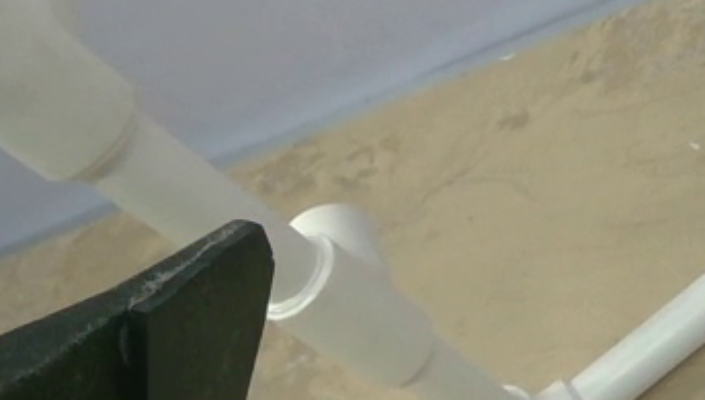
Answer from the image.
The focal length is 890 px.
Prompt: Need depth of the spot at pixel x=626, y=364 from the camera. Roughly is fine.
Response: 16 inches

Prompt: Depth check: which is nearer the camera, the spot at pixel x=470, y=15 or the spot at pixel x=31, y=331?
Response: the spot at pixel x=31, y=331

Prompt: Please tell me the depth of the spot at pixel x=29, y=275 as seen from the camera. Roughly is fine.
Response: 33 inches

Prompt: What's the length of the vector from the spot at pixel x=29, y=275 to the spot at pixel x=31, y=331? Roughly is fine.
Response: 30 inches

